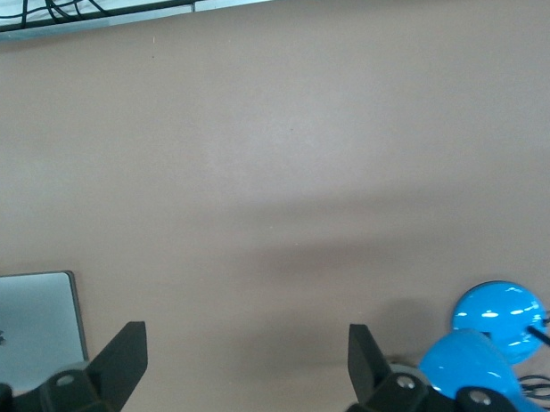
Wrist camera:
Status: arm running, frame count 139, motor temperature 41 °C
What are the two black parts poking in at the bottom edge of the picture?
The gripper's fingers
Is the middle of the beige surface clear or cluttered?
Clear
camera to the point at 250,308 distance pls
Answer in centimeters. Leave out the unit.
58.1
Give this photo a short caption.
Shiny blue objects and a silver device on beige
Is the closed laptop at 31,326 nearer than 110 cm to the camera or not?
Yep.
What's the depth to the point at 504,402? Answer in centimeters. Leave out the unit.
9.4
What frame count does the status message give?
139
